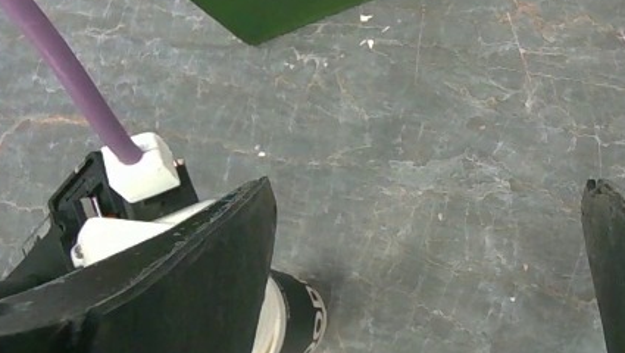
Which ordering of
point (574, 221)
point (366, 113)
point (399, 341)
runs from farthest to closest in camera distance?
1. point (366, 113)
2. point (399, 341)
3. point (574, 221)

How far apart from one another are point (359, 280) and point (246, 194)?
364 mm

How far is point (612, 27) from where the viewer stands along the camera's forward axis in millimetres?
446

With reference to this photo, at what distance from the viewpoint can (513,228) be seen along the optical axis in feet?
1.468

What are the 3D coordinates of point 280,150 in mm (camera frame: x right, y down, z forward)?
(-24, -22, 541)

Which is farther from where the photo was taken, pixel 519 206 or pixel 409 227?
pixel 409 227

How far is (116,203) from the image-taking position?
0.797 ft

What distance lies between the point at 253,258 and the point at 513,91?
0.380 m

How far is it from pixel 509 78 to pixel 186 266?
0.416 meters

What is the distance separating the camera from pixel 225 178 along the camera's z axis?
55.6cm

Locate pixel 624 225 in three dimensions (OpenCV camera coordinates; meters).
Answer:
(0.057, 0.009, 0.109)

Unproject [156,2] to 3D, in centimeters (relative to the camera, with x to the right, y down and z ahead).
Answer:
(-14.6, -16.8, 63.2)

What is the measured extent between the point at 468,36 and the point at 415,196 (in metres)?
0.136

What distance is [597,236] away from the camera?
0.422ft

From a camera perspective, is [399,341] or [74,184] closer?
[74,184]

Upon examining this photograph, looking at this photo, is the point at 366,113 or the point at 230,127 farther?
the point at 230,127

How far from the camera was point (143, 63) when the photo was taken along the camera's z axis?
2.037ft

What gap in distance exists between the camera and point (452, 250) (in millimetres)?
463

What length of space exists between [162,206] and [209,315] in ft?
0.430

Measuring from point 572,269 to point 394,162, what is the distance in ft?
0.513

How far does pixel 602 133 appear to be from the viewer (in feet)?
1.424

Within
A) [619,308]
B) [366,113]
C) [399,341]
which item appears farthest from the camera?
[366,113]

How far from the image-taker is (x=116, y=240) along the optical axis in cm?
23.3
